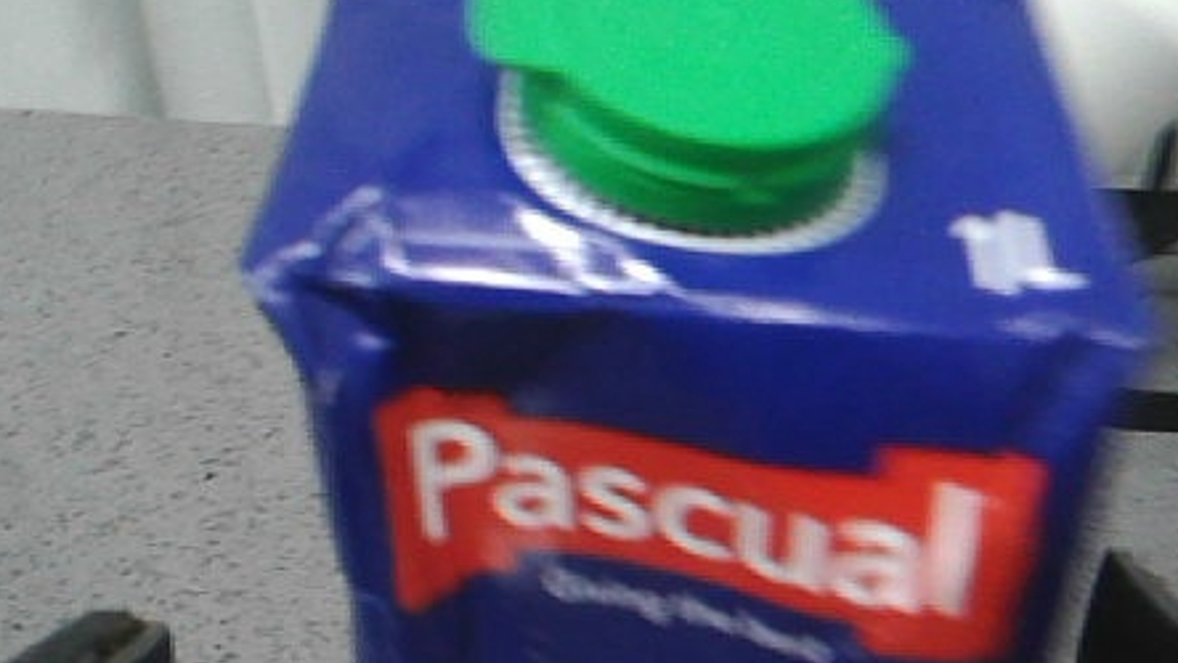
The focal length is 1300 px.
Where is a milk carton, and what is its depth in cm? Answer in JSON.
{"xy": [685, 253], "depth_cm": 10.5}
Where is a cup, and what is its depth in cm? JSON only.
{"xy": [1139, 27], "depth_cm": 29.8}
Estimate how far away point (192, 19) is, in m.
0.538
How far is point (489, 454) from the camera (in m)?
0.113
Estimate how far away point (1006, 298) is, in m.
0.105
